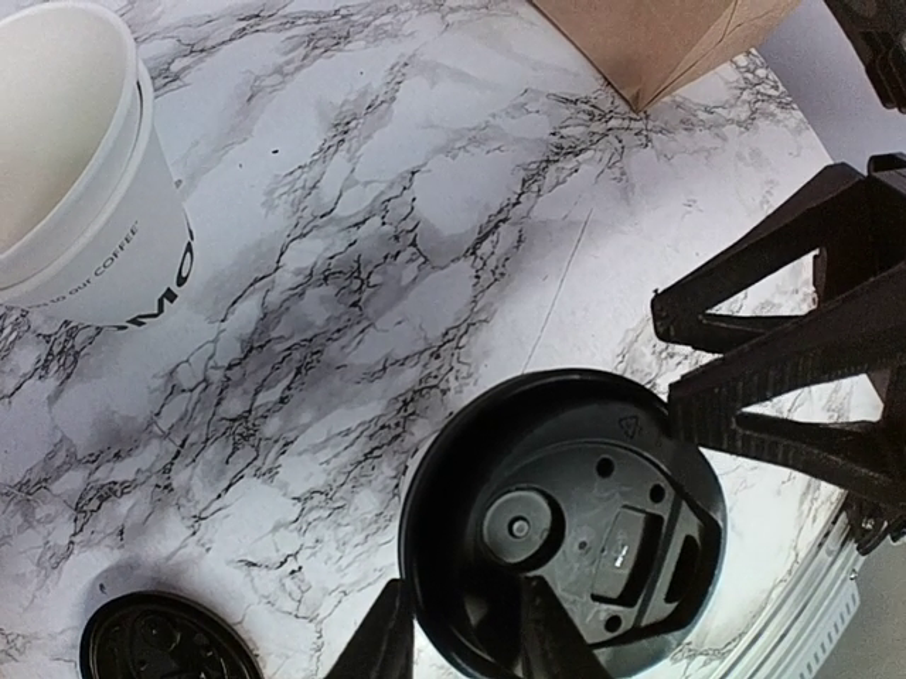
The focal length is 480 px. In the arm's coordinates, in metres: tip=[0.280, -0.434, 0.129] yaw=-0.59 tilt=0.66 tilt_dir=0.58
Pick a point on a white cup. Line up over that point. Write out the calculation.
White cup: at (108, 258)
Going straight down, the gripper lands at: (465, 597)
Offset right in the image ≈ -0.095 m
Offset up in the image ≈ 0.082 m
Image right, in the arm's axes = (cos(yaw), sin(yaw)) = (cos(-0.59), sin(-0.59)) = (0.831, -0.556)
Image up, in the arm's axes = (-sin(yaw), cos(yaw)) = (0.556, 0.831)
Move = offset right * image right + offset up * image up = -0.095 * (0.831, -0.556) + 0.082 * (0.556, 0.831) = (-0.033, 0.121) m
Goal = tip + move = (0.280, -0.434) + (-0.033, 0.121) = (0.247, -0.313) m
Distance to move = sqrt((-0.033)^2 + 0.121^2) = 0.125 m
Lined up before the move (within 0.02 m)? 0.125 >= 0.02, so no
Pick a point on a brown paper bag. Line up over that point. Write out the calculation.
Brown paper bag: at (649, 45)
Going straight down, the gripper lands at: (465, 597)
Offset right in the image ≈ 0.151 m
Offset up in the image ≈ 0.269 m
Image right, in the arm's axes = (cos(yaw), sin(yaw)) = (cos(-0.59), sin(-0.59)) = (0.831, -0.556)
Image up, in the arm's axes = (-sin(yaw), cos(yaw)) = (0.556, 0.831)
Move = offset right * image right + offset up * image up = 0.151 * (0.831, -0.556) + 0.269 * (0.556, 0.831) = (0.275, 0.140) m
Goal = tip + move = (0.280, -0.434) + (0.275, 0.140) = (0.555, -0.294) m
Distance to move = sqrt(0.275^2 + 0.140^2) = 0.309 m
Lined up before the move (within 0.02 m)? 0.309 >= 0.02, so no
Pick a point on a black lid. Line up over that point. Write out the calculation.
Black lid: at (146, 635)
Going straight down, the gripper lands at: (465, 597)
Offset right in the image ≈ -0.120 m
Offset up in the image ≈ -0.062 m
Image right, in the arm's axes = (cos(yaw), sin(yaw)) = (cos(-0.59), sin(-0.59)) = (0.831, -0.556)
Image up, in the arm's axes = (-sin(yaw), cos(yaw)) = (0.556, 0.831)
Move = offset right * image right + offset up * image up = -0.120 * (0.831, -0.556) + (-0.062) * (0.556, 0.831) = (-0.134, 0.015) m
Goal = tip + move = (0.280, -0.434) + (-0.134, 0.015) = (0.146, -0.419) m
Distance to move = sqrt((-0.134)^2 + 0.015^2) = 0.135 m
Lined up before the move (within 0.02 m)? 0.135 >= 0.02, so no
